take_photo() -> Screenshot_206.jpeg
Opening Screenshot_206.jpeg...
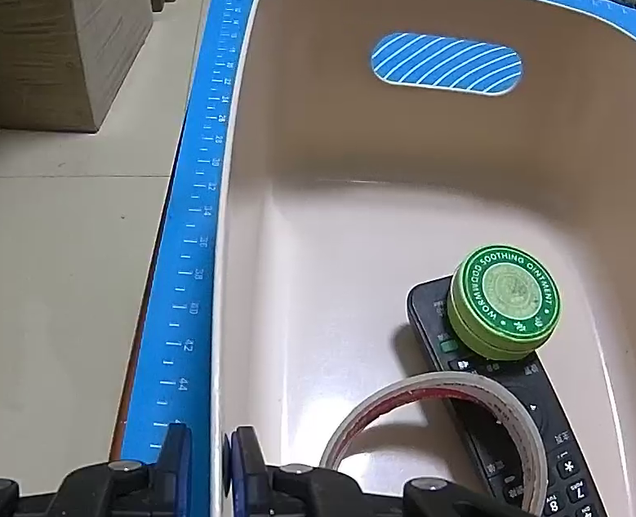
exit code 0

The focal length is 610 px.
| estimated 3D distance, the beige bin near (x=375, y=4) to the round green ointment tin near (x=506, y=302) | 14 cm |
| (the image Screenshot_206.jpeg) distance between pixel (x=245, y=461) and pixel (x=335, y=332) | 16 cm |
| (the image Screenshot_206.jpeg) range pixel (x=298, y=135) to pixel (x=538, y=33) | 13 cm |
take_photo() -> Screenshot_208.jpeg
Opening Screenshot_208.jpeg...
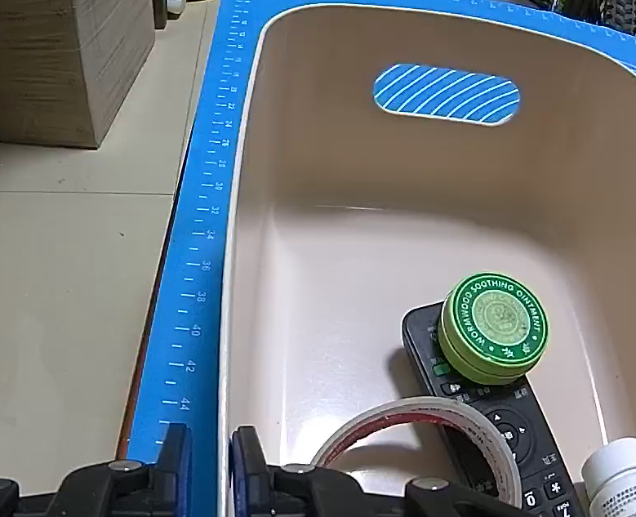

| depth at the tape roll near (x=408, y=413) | 23 cm |
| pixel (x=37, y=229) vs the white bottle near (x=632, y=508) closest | the white bottle near (x=632, y=508) |
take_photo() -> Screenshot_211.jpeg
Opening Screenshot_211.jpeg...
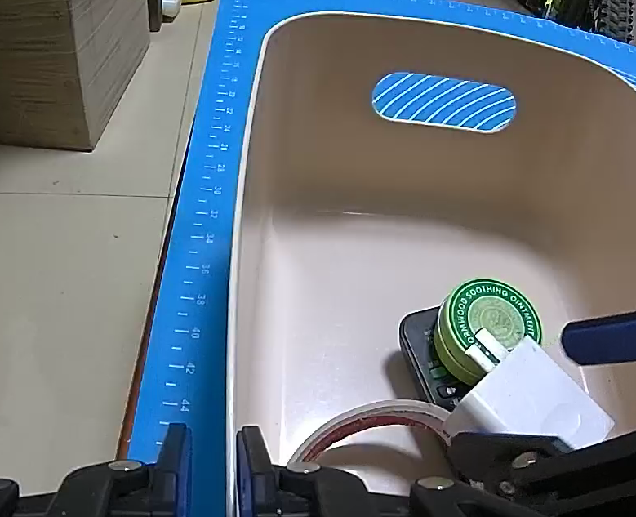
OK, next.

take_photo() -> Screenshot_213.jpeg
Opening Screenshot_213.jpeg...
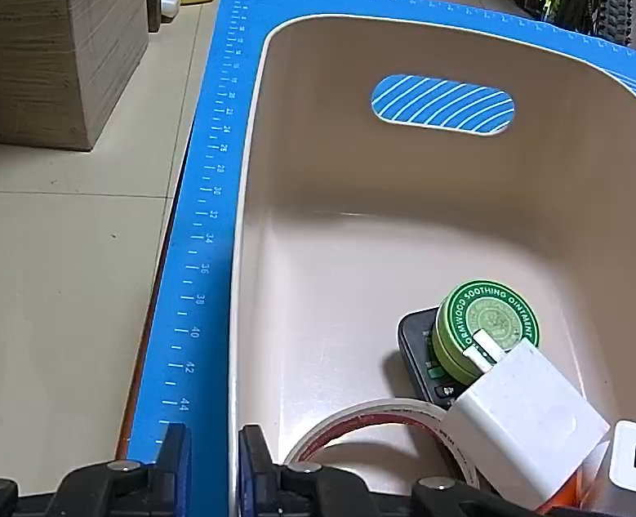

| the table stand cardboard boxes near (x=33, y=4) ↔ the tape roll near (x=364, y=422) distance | 82 cm |
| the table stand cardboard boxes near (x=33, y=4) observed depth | 78 cm |
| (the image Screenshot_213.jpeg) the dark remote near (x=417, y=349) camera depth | 27 cm |
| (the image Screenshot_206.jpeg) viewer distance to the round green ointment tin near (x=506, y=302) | 24 cm |
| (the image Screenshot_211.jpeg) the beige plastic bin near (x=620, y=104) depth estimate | 28 cm |
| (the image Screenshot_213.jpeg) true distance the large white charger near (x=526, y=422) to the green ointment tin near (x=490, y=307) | 7 cm |
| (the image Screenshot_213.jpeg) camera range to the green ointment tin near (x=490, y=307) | 26 cm |
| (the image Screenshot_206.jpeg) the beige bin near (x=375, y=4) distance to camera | 27 cm |
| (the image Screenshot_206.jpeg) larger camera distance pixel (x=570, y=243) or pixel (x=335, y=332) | pixel (x=570, y=243) |
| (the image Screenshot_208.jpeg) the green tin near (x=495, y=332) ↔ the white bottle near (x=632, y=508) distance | 10 cm |
